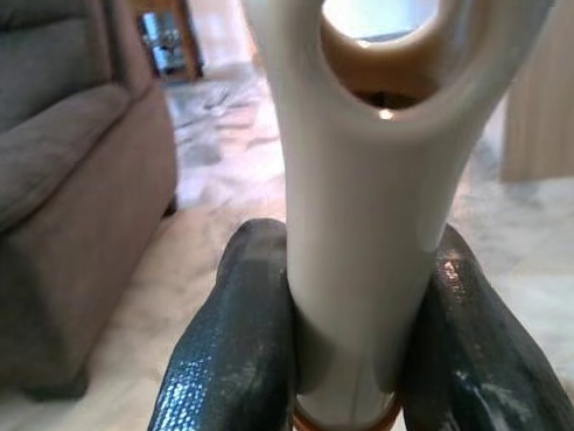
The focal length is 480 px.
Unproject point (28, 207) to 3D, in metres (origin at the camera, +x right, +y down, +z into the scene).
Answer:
(-0.478, -0.016, 0.903)

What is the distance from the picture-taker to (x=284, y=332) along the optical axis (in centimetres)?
6.5

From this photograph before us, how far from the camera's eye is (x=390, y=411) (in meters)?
0.086

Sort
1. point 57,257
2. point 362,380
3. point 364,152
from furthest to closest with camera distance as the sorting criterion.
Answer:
point 57,257
point 362,380
point 364,152

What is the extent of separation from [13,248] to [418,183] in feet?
3.218

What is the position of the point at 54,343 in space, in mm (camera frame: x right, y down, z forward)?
(-471, 260, 988)

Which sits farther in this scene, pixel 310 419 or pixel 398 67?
pixel 310 419

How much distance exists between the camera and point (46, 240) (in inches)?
36.82

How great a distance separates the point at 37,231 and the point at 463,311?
3.248 ft

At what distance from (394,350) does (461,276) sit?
0.051ft

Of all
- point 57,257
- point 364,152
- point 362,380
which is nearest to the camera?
point 364,152

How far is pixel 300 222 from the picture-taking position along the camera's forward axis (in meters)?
0.063

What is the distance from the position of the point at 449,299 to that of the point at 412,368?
0.015 m

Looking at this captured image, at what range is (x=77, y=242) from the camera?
102.5cm

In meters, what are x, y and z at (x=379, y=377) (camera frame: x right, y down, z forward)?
(0.015, 0.026, 0.077)

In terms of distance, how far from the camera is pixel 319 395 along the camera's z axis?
80mm

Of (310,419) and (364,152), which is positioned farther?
(310,419)

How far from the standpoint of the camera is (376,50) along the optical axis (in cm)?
6.4

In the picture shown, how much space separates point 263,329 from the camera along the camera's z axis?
0.207 ft

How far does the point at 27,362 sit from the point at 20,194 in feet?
1.207

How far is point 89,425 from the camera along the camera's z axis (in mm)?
1056

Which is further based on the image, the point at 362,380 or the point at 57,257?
the point at 57,257
